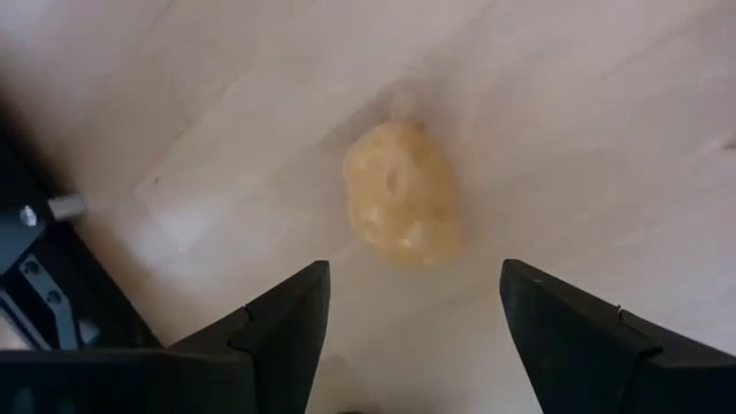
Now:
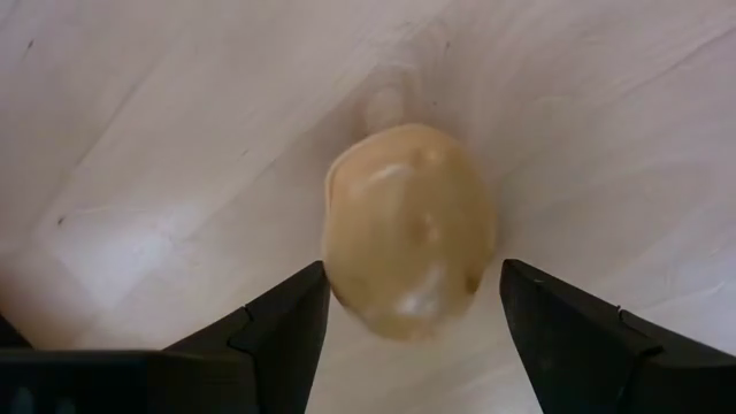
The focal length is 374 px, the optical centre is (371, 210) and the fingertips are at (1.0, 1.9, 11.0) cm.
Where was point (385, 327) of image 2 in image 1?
[392, 255]
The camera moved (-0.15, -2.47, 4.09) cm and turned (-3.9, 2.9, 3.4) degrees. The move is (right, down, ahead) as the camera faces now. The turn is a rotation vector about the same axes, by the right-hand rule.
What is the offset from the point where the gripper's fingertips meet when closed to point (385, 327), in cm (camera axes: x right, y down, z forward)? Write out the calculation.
Same point in image 1: (392, 255)
Lens distortion: small
Without the rotation = (392, 255) rotated by (3.9, -2.9, -3.4) degrees = (375, 229)
Shift in y = 229 - 327 = -98 px
Pixels from centre = 229 - 210 = 19 px
Depth = (focal length × move down - pixels from centre × move ahead) / shift = (374 × (-2.47) - 19 × 4.09) / (-98) = (-923.78 - 77.71) / (-98) = -1001.49 / (-98) = 10.2 cm
Right of the camera = (x - centre x) × depth / focal length = (385 - 371) × 10.2 / 374 = 0.4 cm
Down from the camera = (y - centre y) × depth / focal length = (327 - 210) × 10.2 / 374 = 3.2 cm
From the fingertips = (right, down, depth) - fingertips = (0.4, 3.2, 10.2) - (1.0, 1.9, 11.0) = (-0.6, 1.3, -0.8) cm
Would the fingertips close on that exact spot? yes
